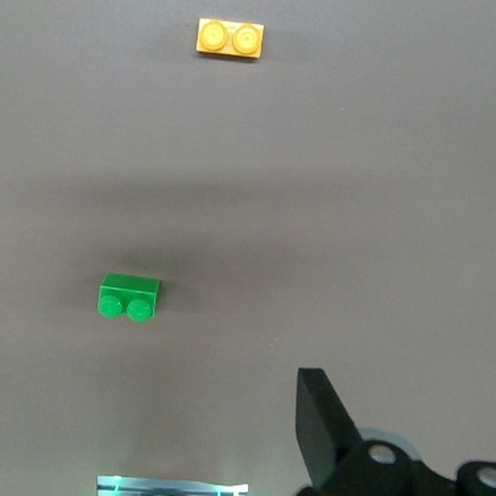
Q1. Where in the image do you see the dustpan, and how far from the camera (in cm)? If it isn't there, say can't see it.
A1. can't see it

